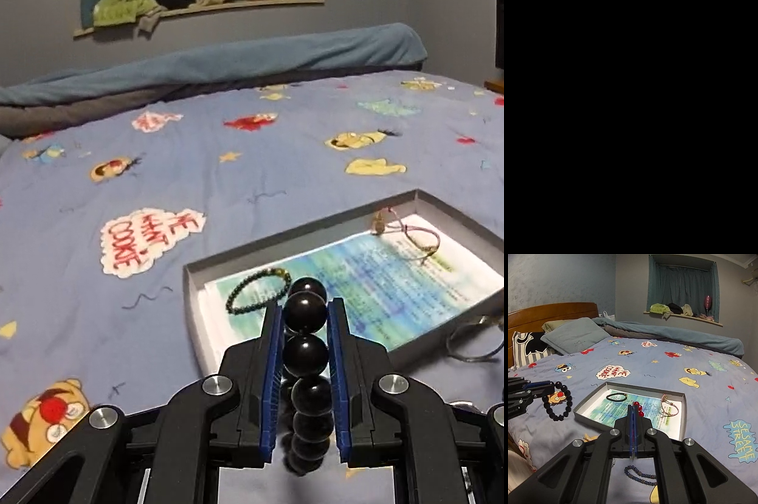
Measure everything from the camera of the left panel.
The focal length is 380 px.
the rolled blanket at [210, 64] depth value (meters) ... 1.135
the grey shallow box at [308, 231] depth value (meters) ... 0.404
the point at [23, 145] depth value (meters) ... 0.928
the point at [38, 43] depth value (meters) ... 1.760
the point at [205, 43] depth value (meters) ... 2.057
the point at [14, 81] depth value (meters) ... 1.837
